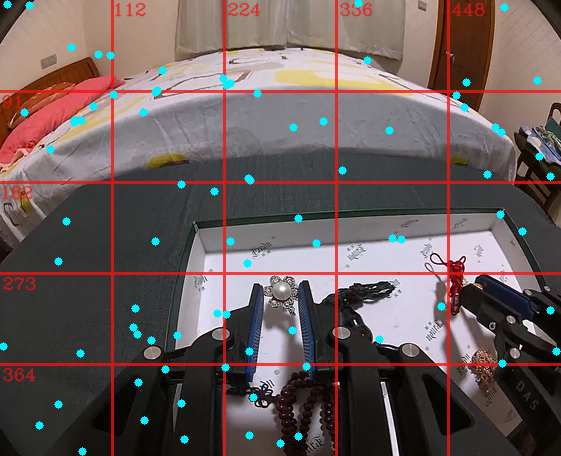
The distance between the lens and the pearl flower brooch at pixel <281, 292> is 0.125 m.
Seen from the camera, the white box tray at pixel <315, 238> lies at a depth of 0.178 m.
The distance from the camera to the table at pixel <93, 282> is 0.168 m.
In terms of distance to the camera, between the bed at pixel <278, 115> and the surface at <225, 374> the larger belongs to the bed at pixel <278, 115>.
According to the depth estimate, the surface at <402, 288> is 0.155 m from the camera.
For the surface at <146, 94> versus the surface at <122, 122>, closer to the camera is the surface at <122, 122>.
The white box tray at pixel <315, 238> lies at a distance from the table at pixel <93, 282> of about 0.225 m.
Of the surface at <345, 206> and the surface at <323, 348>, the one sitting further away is the surface at <345, 206>.
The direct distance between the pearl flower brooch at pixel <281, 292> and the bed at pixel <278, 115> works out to 0.286 m.
